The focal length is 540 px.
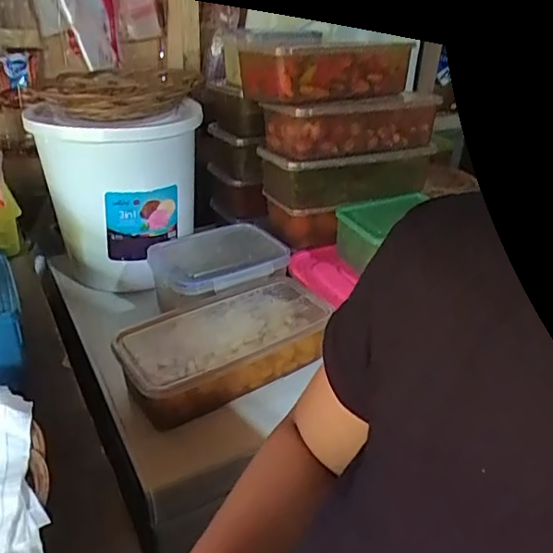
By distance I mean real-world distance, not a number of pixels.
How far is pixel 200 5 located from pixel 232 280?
0.514 metres

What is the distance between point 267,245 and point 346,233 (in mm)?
112

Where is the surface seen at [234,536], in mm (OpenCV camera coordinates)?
(-26, 160, 332)

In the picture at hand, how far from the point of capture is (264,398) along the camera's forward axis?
0.642m

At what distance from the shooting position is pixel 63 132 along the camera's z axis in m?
0.662

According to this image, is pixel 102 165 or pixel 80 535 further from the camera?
pixel 102 165

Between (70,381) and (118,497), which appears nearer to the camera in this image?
(118,497)

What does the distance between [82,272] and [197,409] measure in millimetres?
357

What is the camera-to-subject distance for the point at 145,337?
0.627 meters

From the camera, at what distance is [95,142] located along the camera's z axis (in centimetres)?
67.5

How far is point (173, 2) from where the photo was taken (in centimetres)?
88.8

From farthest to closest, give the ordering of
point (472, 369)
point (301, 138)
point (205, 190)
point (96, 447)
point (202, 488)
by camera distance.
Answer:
point (205, 190)
point (301, 138)
point (202, 488)
point (472, 369)
point (96, 447)

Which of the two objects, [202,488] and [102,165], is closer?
[202,488]

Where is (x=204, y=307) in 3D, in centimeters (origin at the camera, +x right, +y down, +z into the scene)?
(-9.0, 3.9, 67.8)

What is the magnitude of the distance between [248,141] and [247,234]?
5.63 inches

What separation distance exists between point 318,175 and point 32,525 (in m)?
0.527

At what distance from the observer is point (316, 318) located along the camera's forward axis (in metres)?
0.657

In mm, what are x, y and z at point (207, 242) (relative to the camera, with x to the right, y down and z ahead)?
(-99, -49, 775)

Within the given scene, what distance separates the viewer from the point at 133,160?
714 millimetres

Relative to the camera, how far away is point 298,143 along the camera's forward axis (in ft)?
2.297

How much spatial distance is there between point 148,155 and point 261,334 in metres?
0.282

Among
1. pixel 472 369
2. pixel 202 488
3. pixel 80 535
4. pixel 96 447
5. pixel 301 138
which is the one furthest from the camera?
pixel 301 138

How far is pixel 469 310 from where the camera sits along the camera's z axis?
500mm
